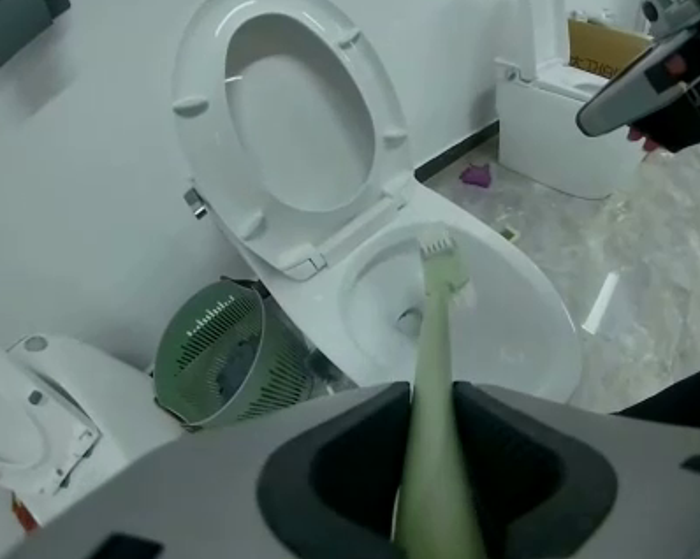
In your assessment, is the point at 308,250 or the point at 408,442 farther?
the point at 308,250

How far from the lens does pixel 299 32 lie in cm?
31.2

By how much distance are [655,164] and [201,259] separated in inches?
84.81

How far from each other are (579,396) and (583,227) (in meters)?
0.653

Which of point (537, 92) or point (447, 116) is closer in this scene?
point (537, 92)

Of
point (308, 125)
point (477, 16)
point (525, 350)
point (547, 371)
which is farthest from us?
point (477, 16)

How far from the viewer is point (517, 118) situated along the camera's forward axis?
811 mm

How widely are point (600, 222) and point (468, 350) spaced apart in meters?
0.860

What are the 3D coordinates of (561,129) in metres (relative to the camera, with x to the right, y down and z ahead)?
(0.758, -0.566, 0.684)

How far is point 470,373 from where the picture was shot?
0.463 metres

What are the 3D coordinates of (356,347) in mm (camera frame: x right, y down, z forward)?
(7, 102, 403)

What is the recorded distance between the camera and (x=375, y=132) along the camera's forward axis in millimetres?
417

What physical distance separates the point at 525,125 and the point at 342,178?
892 millimetres

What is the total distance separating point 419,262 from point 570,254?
24.49 inches

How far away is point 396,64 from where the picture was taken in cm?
73.5

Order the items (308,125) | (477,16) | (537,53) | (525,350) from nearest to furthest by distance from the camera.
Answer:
(525,350), (308,125), (537,53), (477,16)

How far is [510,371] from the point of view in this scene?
15.05 inches

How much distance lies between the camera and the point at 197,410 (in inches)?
28.02

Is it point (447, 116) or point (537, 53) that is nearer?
point (537, 53)

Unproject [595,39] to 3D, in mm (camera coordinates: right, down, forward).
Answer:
(1126, -1213, 632)

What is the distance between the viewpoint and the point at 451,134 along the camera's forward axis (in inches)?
41.29

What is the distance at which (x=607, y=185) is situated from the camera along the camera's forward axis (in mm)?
710

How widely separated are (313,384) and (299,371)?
84 millimetres
